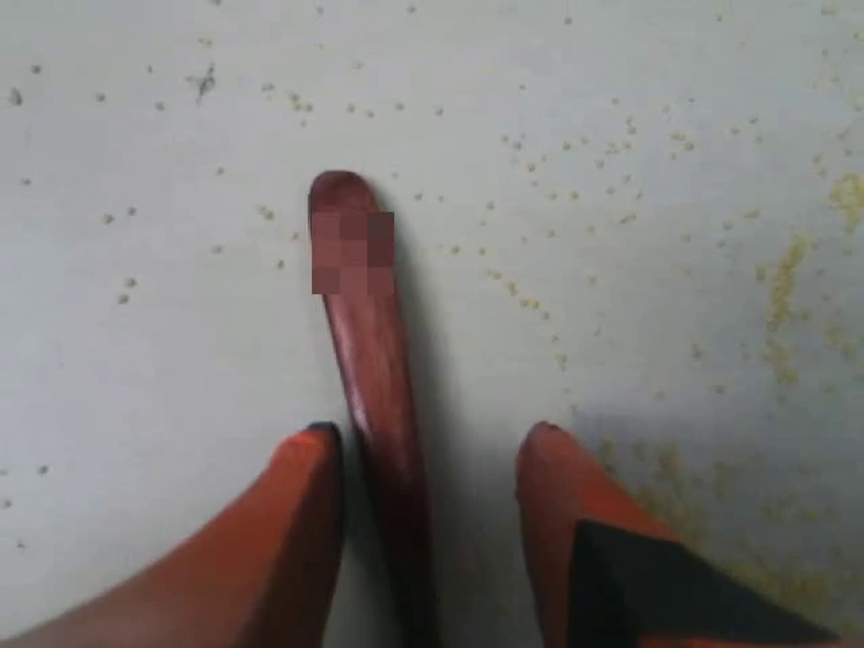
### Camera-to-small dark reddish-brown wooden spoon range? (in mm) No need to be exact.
119 millimeters.

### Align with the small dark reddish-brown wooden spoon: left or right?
Left.

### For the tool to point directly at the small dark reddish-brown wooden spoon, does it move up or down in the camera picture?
Up.

